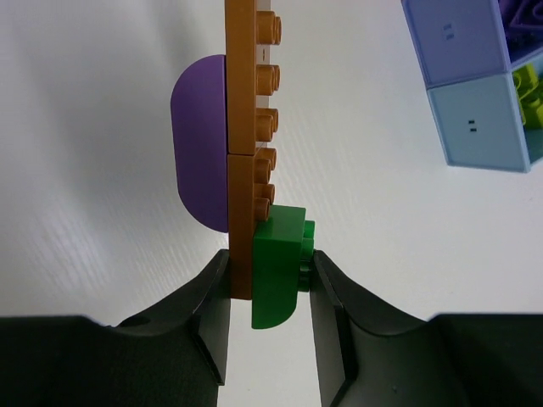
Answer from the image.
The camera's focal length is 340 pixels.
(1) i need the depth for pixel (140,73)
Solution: Approx. 8.6 in
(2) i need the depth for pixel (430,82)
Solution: Approx. 11.1 in
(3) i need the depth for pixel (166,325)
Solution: Approx. 2.7 in
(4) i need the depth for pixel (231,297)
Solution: Approx. 5.6 in
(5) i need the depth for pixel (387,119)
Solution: Approx. 11.0 in
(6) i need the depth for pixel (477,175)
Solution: Approx. 12.6 in
